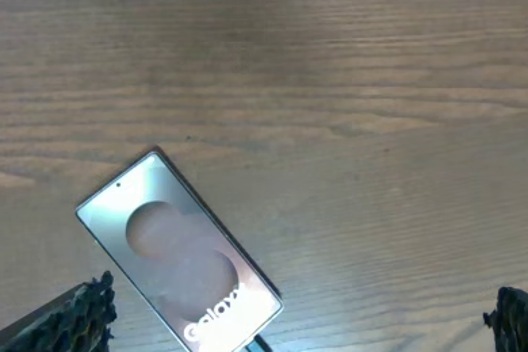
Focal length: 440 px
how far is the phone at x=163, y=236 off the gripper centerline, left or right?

left: 116 mm

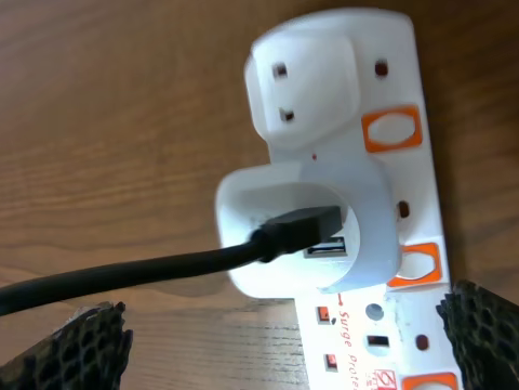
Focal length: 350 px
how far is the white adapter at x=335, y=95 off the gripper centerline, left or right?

right: 25 mm

